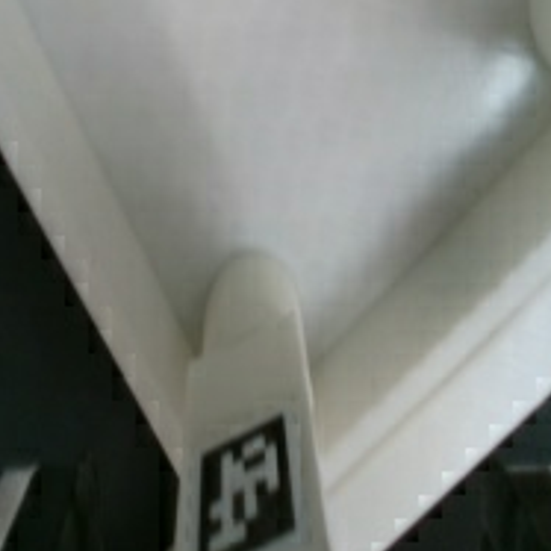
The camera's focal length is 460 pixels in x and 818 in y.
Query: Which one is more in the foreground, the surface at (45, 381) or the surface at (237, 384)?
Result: surface at (237, 384)
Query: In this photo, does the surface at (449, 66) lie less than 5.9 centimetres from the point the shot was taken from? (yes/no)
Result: No
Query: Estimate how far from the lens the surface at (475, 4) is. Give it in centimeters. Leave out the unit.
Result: 13.3
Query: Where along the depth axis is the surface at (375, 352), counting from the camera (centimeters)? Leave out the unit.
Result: 14.5
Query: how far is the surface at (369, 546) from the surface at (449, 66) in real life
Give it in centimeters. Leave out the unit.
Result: 8.5
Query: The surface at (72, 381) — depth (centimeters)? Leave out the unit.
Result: 15.9
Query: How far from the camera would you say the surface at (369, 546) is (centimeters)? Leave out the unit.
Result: 14.7
